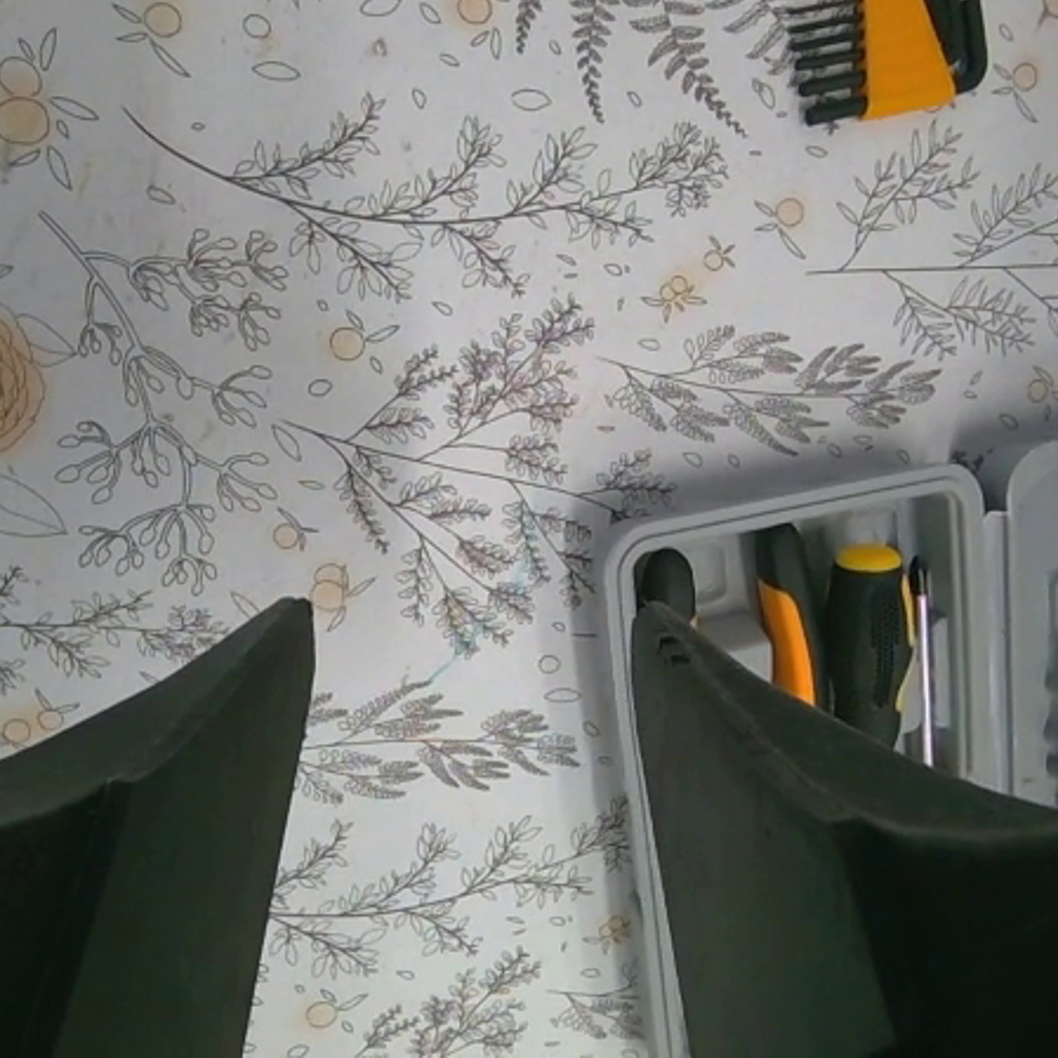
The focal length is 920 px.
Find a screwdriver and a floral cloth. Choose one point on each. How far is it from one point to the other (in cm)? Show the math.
Screwdriver: pixel (870, 609), depth ≈ 26.0 cm
Floral cloth: pixel (194, 274), depth ≈ 23.5 cm
Gap in the image plane ≈ 20.5 cm
Depth gap = 26.0 - 23.5 = 2.5 cm
Straight-line distance = sqrt(gap in the image plane^2 + depth gap^2) = sqrt(20.5^2 + 2.5^2) = 20.7 cm
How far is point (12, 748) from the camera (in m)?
0.245
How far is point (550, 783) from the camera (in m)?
0.282
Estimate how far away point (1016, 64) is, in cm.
27.5
